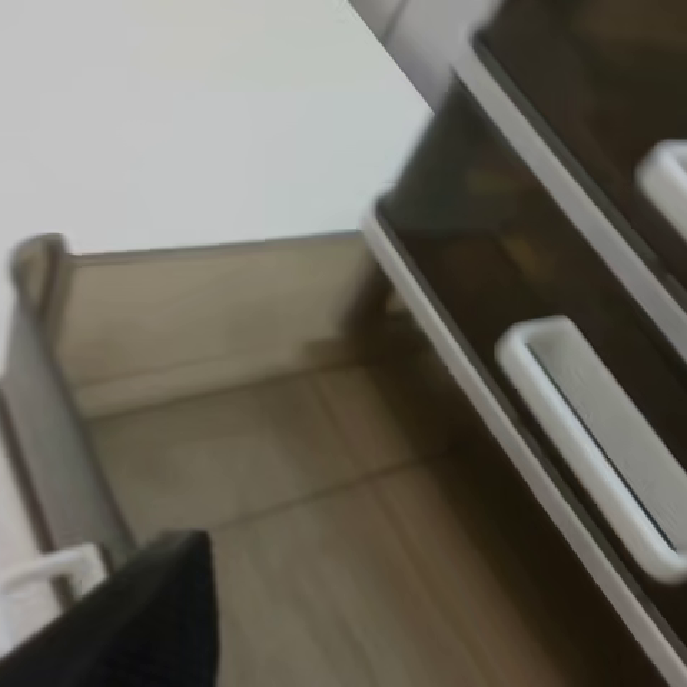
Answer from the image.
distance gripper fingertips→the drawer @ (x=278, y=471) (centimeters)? 30.6 centimetres
